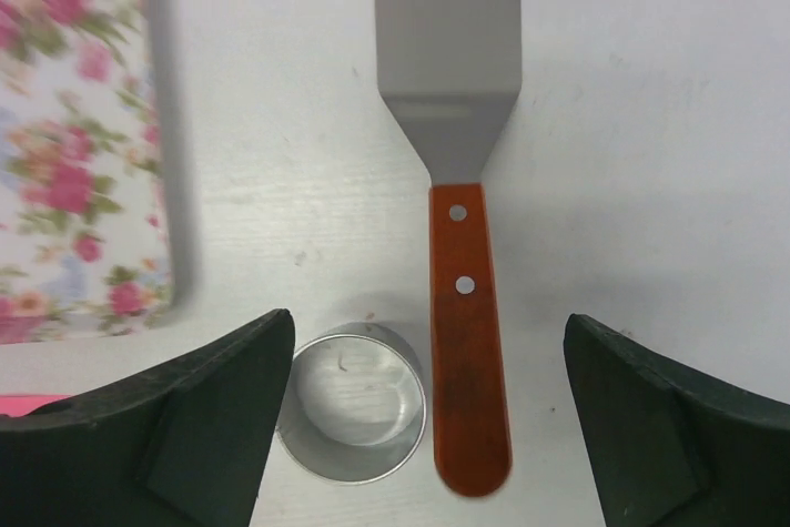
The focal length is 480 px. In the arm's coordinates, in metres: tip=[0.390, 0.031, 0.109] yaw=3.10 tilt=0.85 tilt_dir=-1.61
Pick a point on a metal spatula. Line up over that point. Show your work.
Metal spatula: pixel (449, 56)
Going straight down, the gripper lands at: (429, 313)
Gap right in the image ≈ 0.009 m
Gap up in the image ≈ 0.118 m
Image right, in the arm's axes = (cos(yaw), sin(yaw)) = (cos(3.10), sin(3.10)) = (-0.999, 0.042)
Image up, in the arm's axes = (-sin(yaw), cos(yaw)) = (-0.042, -0.999)
Move = gap right × image right + gap up × image up = 0.009 × (-0.999, 0.042) + 0.118 × (-0.042, -0.999) = (-0.014, -0.118) m
Goal = tip + move = (0.390, 0.031) + (-0.014, -0.118) = (0.376, -0.087) m
Distance to move = √((-0.014)² + (-0.118)²) = 0.119 m
Lined up before the move (within 0.02 m)? 0.119 ≥ 0.02, so no
